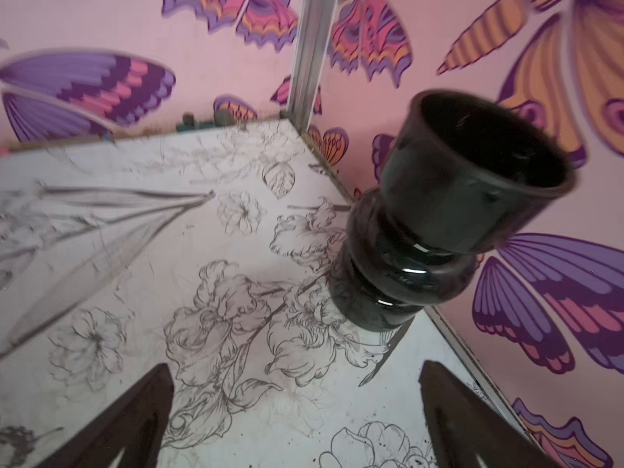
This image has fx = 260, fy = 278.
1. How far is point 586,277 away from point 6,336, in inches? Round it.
About 18 inches
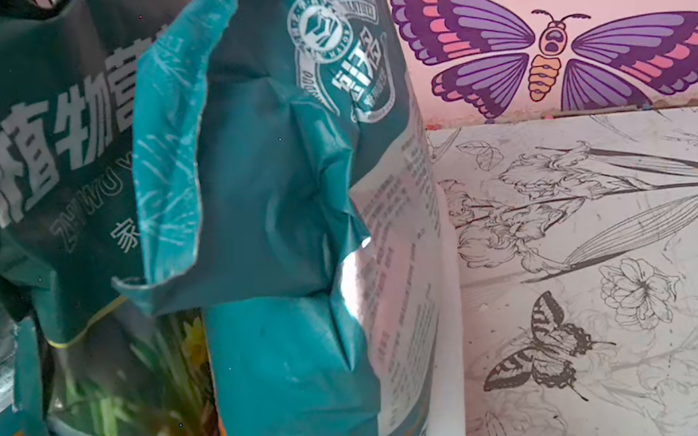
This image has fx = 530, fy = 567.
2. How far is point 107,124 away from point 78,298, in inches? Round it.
About 2 inches
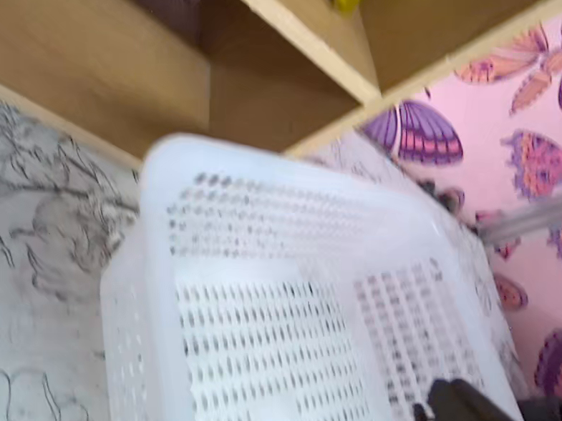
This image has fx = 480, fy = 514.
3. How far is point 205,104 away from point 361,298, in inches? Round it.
About 9 inches
